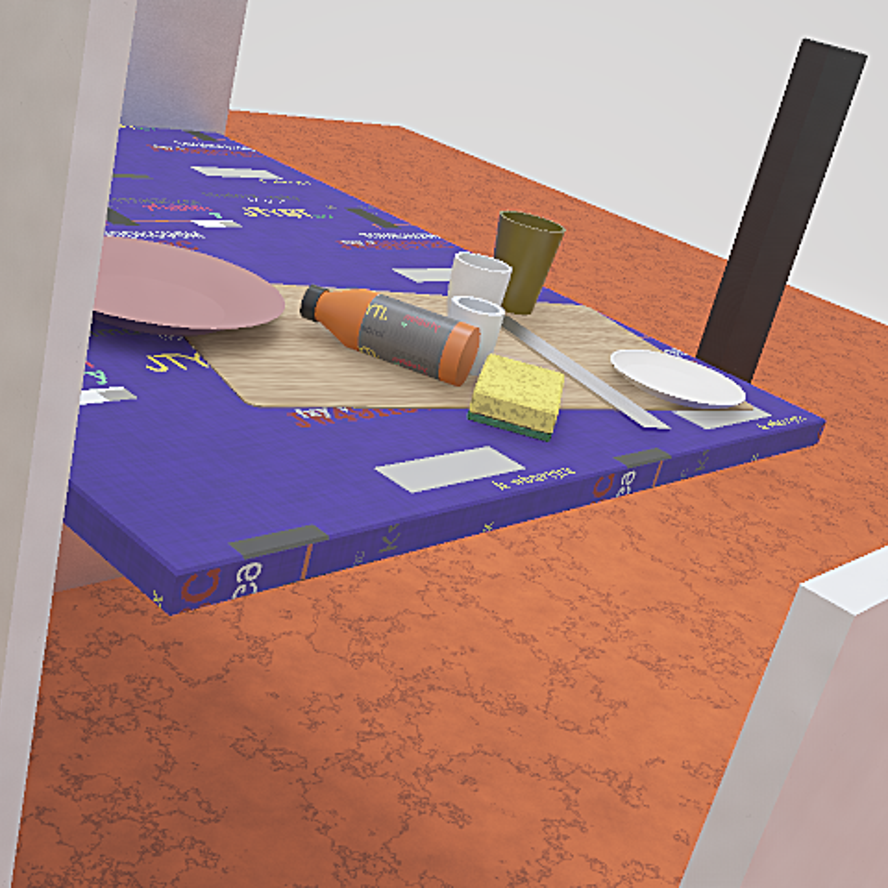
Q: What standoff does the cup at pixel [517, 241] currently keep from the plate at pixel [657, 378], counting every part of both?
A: 12.2 centimetres.
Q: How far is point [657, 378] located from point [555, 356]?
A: 10.2 centimetres.
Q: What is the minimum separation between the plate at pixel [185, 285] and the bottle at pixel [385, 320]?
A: 1.3 centimetres.
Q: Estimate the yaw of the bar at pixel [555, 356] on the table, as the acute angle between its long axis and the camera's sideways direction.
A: 60 deg.
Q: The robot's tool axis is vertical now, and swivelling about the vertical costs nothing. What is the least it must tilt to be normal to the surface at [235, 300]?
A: 22 deg.
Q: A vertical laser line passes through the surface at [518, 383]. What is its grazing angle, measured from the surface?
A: 90 deg.
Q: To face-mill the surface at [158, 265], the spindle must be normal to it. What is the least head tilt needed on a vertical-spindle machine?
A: 24 deg.
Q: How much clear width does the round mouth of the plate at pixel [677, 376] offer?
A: 12.5 centimetres.
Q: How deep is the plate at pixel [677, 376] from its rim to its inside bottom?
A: 0.9 centimetres.
